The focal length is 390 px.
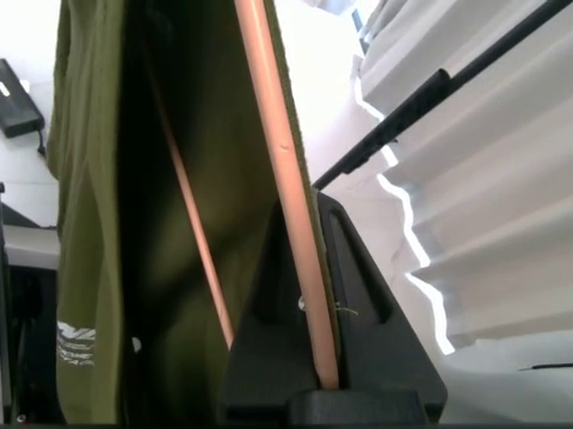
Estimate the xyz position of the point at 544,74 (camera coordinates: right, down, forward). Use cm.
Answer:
(73.5, -40.0, 111.0)

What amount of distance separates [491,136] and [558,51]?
0.289 m

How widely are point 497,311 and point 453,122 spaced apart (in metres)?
0.651

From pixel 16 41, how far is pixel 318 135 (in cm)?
102.1

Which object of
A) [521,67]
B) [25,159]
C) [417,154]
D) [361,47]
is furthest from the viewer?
[361,47]

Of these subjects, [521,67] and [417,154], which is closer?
[521,67]

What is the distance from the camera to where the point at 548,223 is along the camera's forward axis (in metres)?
1.098

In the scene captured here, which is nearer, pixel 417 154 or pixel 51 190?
pixel 51 190

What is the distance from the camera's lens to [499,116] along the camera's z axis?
48.73 inches

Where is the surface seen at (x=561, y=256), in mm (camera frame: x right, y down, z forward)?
(757, 117, 1076)

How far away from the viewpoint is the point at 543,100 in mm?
1129

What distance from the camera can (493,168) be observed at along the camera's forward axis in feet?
4.125

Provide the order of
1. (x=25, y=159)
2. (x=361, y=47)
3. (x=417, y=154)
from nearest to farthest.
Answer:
(x=25, y=159)
(x=417, y=154)
(x=361, y=47)

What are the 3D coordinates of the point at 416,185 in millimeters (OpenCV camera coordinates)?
(511, -116, 1544)

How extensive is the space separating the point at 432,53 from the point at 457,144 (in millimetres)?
366

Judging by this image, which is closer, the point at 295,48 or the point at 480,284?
the point at 480,284

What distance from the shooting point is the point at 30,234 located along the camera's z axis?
2.309ft

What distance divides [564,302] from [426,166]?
0.636 metres

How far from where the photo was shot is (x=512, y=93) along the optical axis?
1191 mm

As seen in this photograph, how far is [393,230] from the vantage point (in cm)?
150.6

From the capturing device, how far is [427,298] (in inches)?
56.61

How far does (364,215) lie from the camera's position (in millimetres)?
1473

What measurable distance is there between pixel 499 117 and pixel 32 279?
4.379ft
